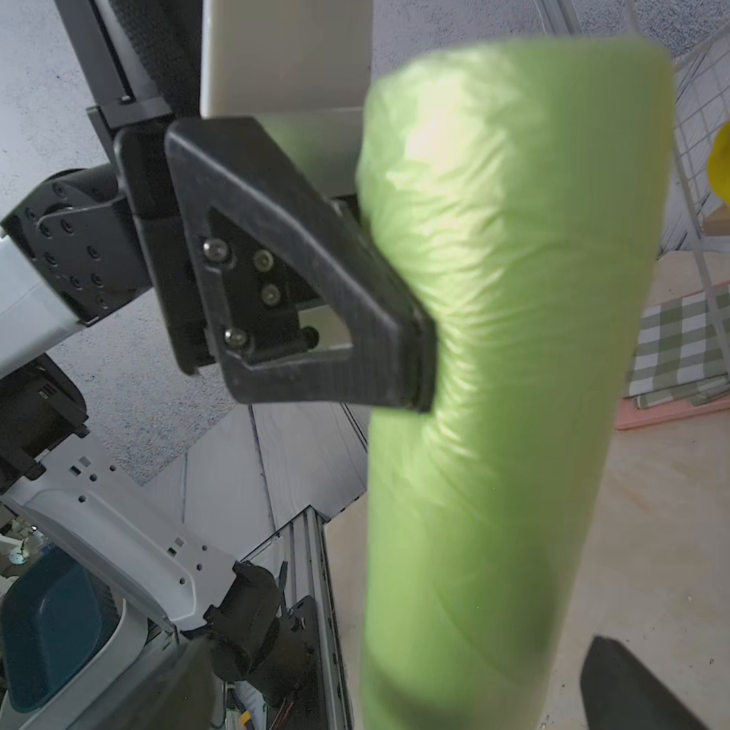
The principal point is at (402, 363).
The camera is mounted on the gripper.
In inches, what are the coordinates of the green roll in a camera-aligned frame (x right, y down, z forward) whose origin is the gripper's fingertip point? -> (0.5, -2.9, -1.6)
